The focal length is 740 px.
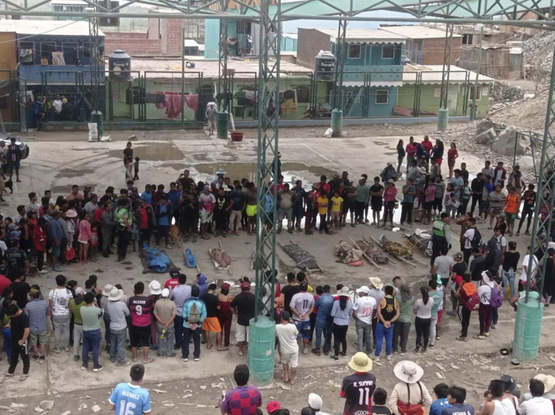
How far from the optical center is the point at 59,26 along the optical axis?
31656 millimetres

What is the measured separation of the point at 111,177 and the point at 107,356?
11926 millimetres

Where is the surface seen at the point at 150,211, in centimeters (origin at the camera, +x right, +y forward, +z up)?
(-284, 1669, -10)

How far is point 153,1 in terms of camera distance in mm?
13578

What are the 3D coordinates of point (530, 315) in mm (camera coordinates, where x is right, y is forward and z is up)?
(4393, 12898, -1865)

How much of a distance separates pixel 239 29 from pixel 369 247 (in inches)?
1310

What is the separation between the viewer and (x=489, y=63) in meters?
49.0

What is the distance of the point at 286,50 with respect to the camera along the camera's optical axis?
51.7m

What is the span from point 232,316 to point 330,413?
2.48 metres

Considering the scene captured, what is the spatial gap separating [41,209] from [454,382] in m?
9.34

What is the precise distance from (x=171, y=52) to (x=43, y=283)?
41702mm

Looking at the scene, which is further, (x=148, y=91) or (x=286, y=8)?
(x=148, y=91)

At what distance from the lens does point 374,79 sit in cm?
3588

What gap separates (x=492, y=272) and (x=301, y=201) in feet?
18.1

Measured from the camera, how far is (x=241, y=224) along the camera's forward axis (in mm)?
19203

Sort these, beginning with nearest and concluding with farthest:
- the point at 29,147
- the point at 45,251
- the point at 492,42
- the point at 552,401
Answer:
the point at 552,401 → the point at 45,251 → the point at 29,147 → the point at 492,42

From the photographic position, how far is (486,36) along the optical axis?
55.6m

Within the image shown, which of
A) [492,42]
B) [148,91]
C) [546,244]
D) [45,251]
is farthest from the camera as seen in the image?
[492,42]

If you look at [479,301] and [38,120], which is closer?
[479,301]

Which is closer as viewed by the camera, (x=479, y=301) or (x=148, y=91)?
(x=479, y=301)

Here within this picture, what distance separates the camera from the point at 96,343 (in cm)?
1179

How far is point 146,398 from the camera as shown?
824 centimetres

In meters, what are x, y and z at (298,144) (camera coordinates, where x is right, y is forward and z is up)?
(0.83, 30.00, 2.53)
